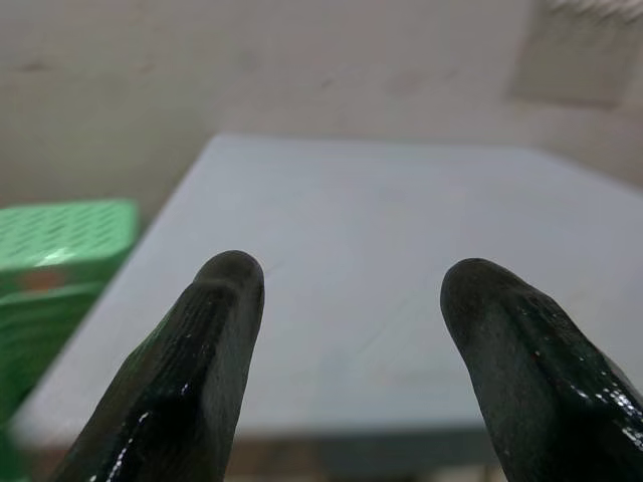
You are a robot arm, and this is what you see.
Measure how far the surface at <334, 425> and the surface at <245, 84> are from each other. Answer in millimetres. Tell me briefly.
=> The distance from the surface at <334, 425> to the surface at <245, 84> is 821 millimetres.
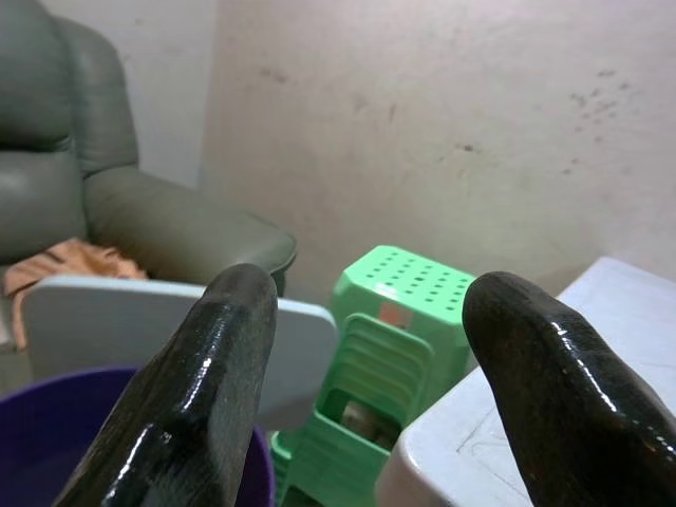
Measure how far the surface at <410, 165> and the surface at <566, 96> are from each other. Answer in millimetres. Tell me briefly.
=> The distance from the surface at <410, 165> to the surface at <566, 96> is 362 millimetres.
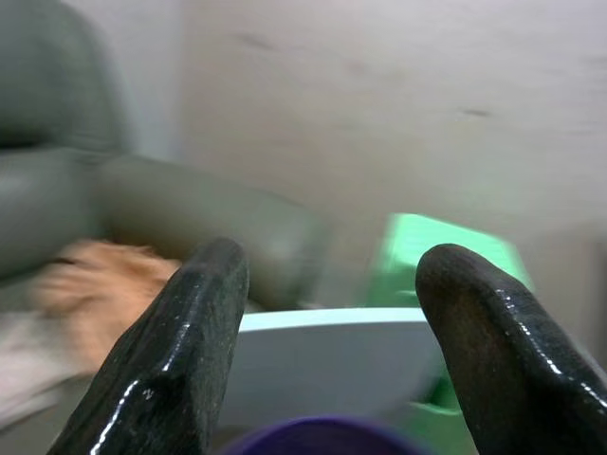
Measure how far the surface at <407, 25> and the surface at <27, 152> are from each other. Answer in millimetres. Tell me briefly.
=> The distance from the surface at <407, 25> to the surface at <27, 152> is 903 millimetres.
